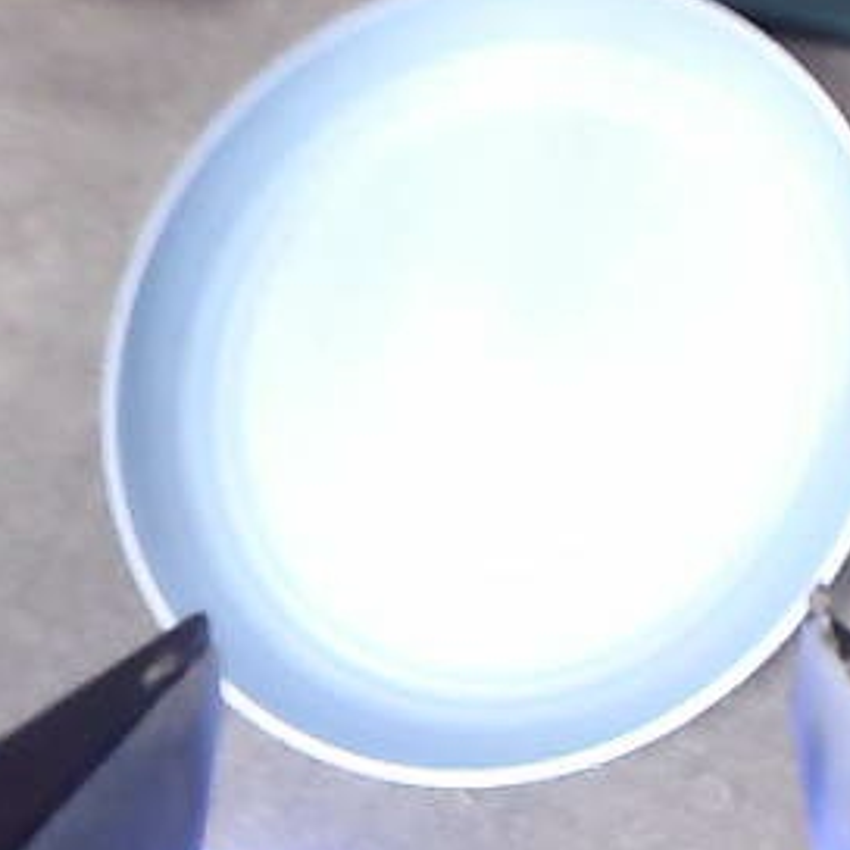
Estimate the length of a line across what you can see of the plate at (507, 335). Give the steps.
Real size ≈ 19.7 cm
Edges: (260, 79), (752, 666)
Apparent size = √((752 − 260)² + (666 − 79)²) = 766 px
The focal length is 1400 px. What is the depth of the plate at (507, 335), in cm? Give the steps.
Distance from the camera = focal length × real size ÷ apparent size = 1400 × 19.7 ÷ 766 = 36.0 cm
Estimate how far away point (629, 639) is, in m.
0.327
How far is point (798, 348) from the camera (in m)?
0.332
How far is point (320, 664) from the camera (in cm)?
34.7
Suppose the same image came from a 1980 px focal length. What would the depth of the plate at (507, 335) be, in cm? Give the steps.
Distance from the camera = focal length × real size ÷ apparent size = 1980 × 19.7 ÷ 766 = 50.9 cm
